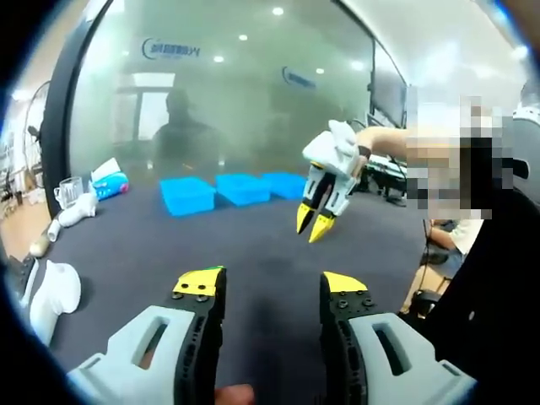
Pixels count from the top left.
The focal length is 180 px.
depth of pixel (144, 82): 40.2 cm
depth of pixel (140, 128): 45.8 cm
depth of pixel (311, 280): 22.0 cm
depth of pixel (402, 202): 61.6 cm
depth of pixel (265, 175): 66.2 cm
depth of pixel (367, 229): 39.3 cm
